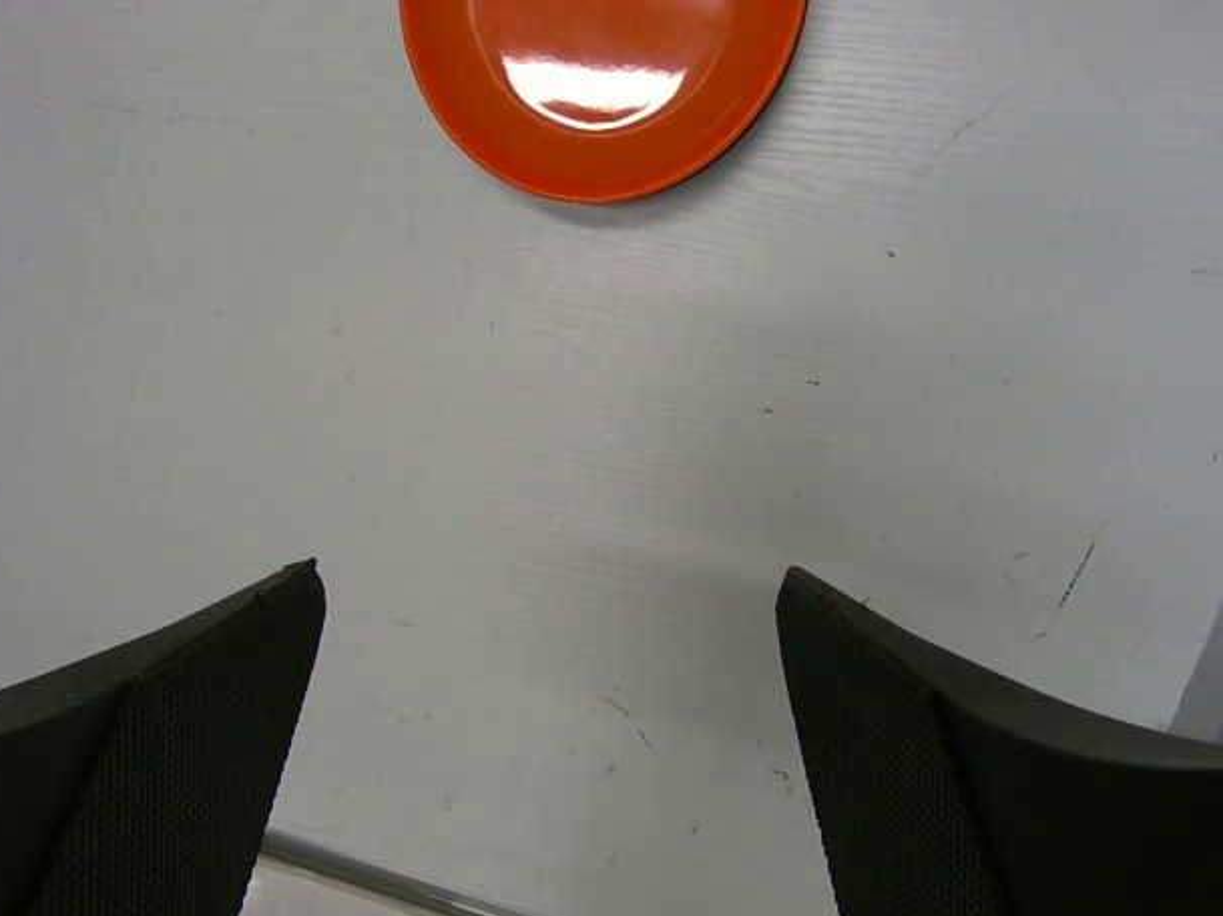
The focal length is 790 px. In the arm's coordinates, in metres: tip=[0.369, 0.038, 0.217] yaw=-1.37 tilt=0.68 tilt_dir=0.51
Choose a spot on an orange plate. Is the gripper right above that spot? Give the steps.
Orange plate: at (601, 83)
Going straight down, the gripper lands at: (682, 422)
Error right in the image ≈ -0.035 m
Error up in the image ≈ 0.135 m
Image right, in the arm's axes = (cos(yaw), sin(yaw)) = (cos(-1.37), sin(-1.37)) = (0.199, -0.980)
Image up, in the arm's axes = (-sin(yaw), cos(yaw)) = (0.980, 0.199)
Move = error right · image right + error up · image up = -0.035 · (0.199, -0.980) + 0.135 · (0.980, 0.199) = (0.125, 0.061) m
Target = tip + move = (0.369, 0.038) + (0.125, 0.061) = (0.494, 0.099) m
Length of the move = √(0.125² + 0.061²) = 0.139 m
Lined up (within 0.02 m)? 0.139 ≥ 0.02, so no
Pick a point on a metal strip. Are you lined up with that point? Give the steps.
Metal strip: at (543, 914)
Going straight down, the gripper lands at: (682, 422)
Error right in the image ≈ -0.068 m
Error up in the image ≈ -0.279 m
Image right, in the arm's axes = (cos(yaw), sin(yaw)) = (cos(-1.37), sin(-1.37)) = (0.199, -0.980)
Image up, in the arm's axes = (-sin(yaw), cos(yaw)) = (0.980, 0.199)
Move = error right · image right + error up · image up = -0.068 · (0.199, -0.980) + (-0.279) · (0.980, 0.199) = (-0.287, 0.011) m
Target = tip + move = (0.369, 0.038) + (-0.287, 0.011) = (0.082, 0.049) m
Length of the move = √((-0.287)² + 0.011²) = 0.287 m
Lined up (within 0.02 m)? 0.287 ≥ 0.02, so no
